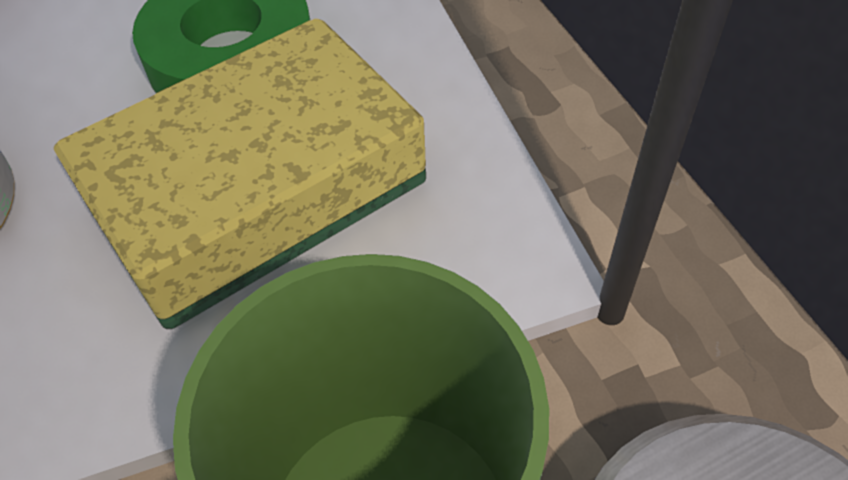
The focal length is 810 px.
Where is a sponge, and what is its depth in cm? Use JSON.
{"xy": [245, 167], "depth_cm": 25.4}
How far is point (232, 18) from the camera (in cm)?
33.6
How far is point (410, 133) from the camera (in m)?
0.26
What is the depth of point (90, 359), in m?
0.25
